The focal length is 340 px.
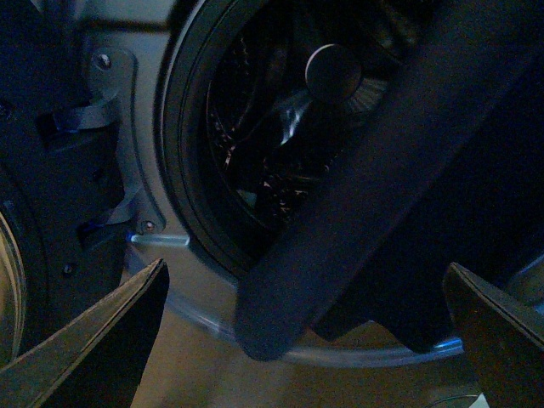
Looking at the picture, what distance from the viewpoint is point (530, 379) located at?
0.228ft

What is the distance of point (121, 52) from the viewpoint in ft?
0.762

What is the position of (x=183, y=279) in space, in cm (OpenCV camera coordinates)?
(-9.0, 7.2, 34.7)

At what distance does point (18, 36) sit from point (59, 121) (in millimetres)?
55

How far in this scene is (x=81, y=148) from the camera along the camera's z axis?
229 millimetres

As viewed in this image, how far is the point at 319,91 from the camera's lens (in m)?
0.668

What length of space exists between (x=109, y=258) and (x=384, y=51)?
60.6cm

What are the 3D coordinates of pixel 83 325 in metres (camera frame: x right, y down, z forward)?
(-0.039, 0.024, 0.069)

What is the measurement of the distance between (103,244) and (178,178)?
0.261ft

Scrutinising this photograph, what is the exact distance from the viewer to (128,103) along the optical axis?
251mm

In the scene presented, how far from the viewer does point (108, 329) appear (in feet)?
0.226

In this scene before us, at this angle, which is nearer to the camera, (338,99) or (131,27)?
(131,27)

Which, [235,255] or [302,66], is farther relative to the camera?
[302,66]

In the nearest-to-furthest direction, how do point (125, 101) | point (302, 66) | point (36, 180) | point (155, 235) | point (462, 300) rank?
point (462, 300)
point (36, 180)
point (125, 101)
point (155, 235)
point (302, 66)

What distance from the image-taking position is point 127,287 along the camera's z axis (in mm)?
81

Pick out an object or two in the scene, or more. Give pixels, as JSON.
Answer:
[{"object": "clothes", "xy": [391, 188]}]

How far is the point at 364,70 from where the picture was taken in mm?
656

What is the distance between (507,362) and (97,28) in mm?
275
